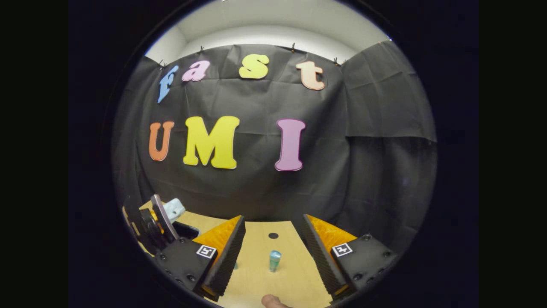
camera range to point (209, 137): 70 cm
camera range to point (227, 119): 71 cm
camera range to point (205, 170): 71 cm
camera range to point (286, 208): 79 cm
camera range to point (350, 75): 74 cm
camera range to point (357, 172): 81 cm
